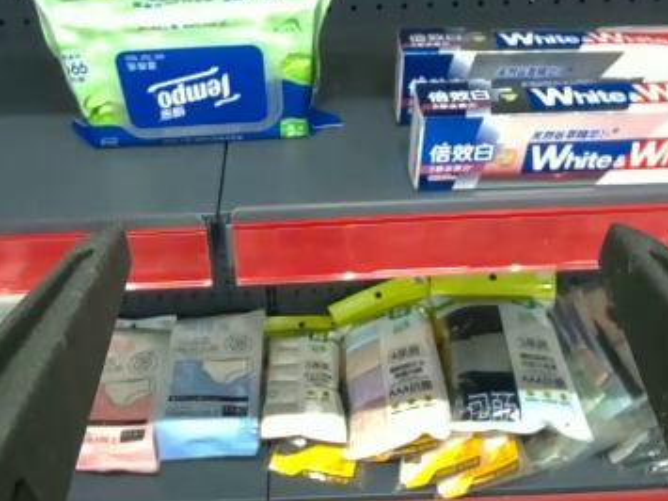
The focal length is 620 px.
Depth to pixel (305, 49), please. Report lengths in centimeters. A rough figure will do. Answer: Approx. 41 cm.
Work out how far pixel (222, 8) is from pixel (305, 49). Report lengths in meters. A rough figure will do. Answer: Approx. 0.06 m.
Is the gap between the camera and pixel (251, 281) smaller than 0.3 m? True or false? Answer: False.
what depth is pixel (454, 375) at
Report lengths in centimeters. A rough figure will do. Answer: Approx. 72 cm.
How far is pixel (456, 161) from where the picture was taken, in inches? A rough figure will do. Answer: Approx. 15 in.
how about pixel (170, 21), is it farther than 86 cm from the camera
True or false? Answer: False.
